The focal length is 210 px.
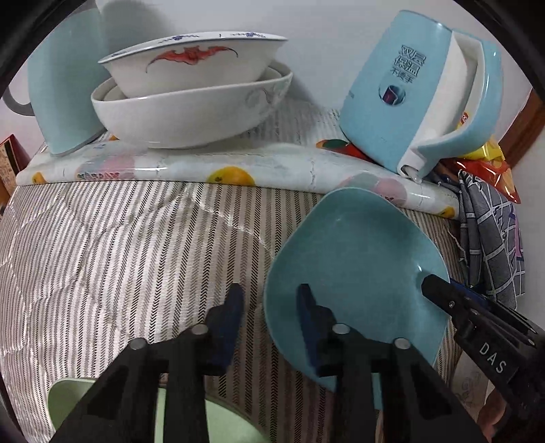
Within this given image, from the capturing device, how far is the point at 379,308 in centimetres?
13.6

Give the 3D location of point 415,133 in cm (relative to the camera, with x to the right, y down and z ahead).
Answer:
(14.4, -10.2, 15.0)

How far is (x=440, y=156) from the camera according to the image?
0.453ft

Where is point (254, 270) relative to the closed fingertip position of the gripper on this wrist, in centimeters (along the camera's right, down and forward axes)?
(-1.0, -1.2, 0.9)

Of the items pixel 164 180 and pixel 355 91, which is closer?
pixel 164 180

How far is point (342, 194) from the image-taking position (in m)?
0.146

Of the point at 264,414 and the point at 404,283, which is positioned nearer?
the point at 264,414

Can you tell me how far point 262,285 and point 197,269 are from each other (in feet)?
0.145

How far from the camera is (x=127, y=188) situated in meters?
0.151

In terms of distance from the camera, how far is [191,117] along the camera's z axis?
0.375 ft

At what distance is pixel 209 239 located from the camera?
0.144 meters

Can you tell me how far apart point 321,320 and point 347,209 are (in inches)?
3.87

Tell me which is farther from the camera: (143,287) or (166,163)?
(166,163)

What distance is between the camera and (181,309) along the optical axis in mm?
119

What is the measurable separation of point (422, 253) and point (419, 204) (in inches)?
2.45

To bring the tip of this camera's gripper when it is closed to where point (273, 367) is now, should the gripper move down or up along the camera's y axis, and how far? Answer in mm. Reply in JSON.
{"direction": "down", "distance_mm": 46}

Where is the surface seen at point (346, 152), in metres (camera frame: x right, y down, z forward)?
(0.088, -0.098, 0.215)

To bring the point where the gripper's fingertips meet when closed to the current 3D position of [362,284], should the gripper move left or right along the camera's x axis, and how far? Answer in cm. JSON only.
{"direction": "right", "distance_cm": 6.9}

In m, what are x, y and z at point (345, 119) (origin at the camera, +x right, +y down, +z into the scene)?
(0.092, -0.142, 0.212)

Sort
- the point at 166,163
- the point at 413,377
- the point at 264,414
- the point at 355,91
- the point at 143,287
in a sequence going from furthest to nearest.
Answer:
the point at 355,91
the point at 166,163
the point at 143,287
the point at 264,414
the point at 413,377

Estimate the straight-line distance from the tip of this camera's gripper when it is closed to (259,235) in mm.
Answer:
42

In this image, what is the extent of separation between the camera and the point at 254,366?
111mm

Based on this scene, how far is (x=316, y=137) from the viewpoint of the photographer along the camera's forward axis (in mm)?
220

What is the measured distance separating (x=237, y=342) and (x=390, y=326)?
11.3 centimetres

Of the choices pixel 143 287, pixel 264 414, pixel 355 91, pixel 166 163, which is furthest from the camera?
pixel 355 91

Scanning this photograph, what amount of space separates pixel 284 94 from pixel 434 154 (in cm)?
15.1

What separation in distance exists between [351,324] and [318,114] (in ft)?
0.861
